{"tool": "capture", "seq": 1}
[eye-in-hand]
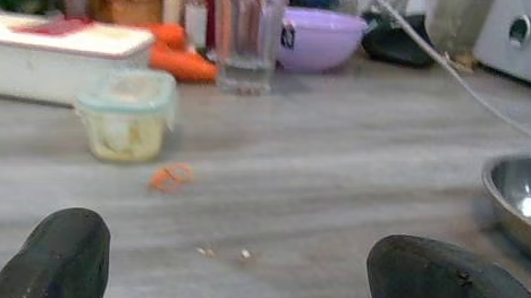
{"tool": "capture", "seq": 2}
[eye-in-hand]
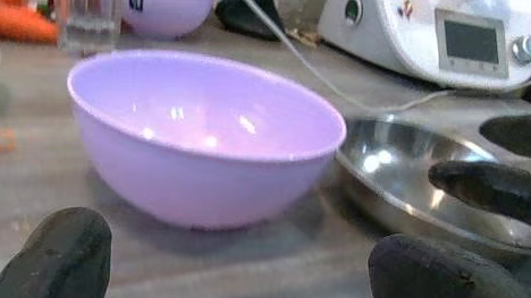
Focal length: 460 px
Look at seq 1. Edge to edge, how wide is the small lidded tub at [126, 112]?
Around 68 millimetres, I'd say.

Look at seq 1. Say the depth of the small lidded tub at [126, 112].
It's 306 millimetres away.

